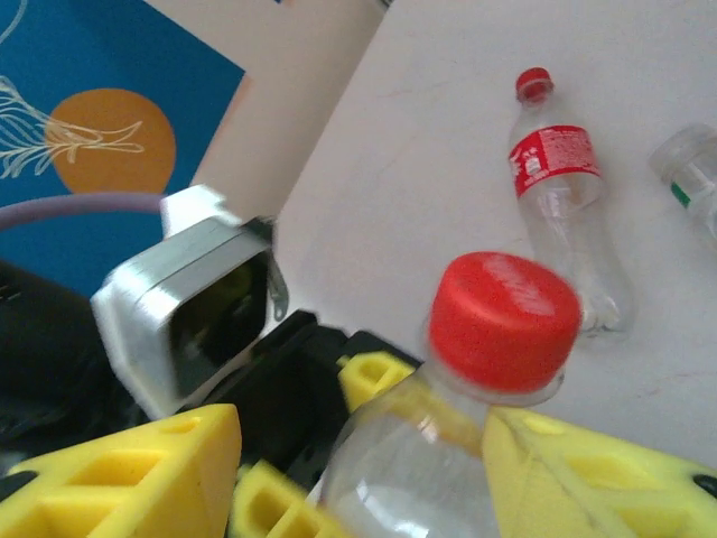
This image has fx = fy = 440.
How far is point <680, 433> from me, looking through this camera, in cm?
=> about 27.1 centimetres
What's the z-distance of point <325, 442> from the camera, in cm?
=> about 19.2 centimetres
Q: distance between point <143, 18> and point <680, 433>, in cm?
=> about 69.7 centimetres
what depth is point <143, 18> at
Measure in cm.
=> about 55.8 centimetres
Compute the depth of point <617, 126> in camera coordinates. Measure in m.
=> about 0.360 metres
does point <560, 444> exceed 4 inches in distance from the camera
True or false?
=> false
